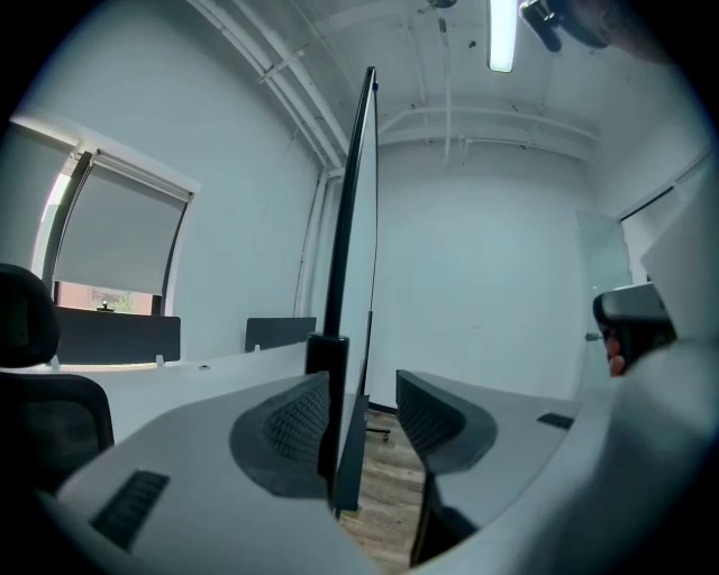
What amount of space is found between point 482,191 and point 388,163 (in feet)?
4.194

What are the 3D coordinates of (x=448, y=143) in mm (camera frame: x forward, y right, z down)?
(1355, 942, -1547)

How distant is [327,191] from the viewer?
1972 millimetres

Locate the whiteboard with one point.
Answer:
[365,226]

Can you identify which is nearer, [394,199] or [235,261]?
[235,261]

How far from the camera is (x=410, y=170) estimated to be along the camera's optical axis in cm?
189.7

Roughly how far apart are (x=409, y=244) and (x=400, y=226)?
0.813ft

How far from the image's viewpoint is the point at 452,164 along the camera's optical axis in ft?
5.646

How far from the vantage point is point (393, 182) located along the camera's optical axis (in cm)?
195.3

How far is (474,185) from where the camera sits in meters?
1.609

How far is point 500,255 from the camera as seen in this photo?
4.811 ft

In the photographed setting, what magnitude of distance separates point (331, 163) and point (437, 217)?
55.67 inches

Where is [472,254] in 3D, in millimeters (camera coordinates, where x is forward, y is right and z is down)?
(1570, 1172, -354)

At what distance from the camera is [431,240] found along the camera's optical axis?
5.669 ft

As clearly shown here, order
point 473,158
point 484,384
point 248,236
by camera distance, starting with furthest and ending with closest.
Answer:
point 473,158
point 484,384
point 248,236

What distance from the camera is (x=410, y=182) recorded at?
1.878m

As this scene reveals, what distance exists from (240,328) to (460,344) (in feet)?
6.409

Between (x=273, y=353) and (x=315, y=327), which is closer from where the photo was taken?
(x=273, y=353)
